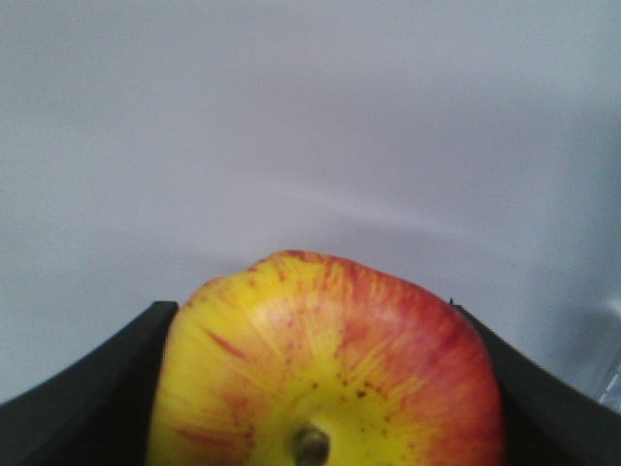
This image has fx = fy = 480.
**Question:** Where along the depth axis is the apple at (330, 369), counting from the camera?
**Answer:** The distance between the lens and the apple at (330, 369) is 82 mm.

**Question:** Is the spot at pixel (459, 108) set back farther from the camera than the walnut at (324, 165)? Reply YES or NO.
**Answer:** I can't spot any walnut.

